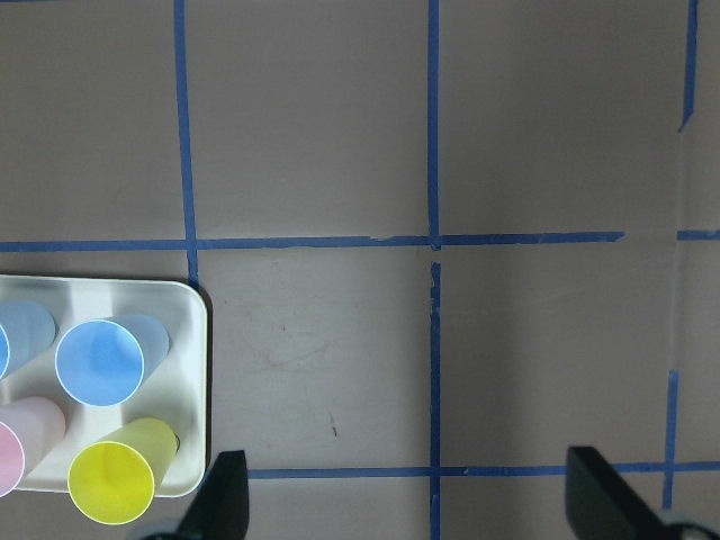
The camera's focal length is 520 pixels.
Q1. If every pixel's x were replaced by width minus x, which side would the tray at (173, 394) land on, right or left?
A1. right

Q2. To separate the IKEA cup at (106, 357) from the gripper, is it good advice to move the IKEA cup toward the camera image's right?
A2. no

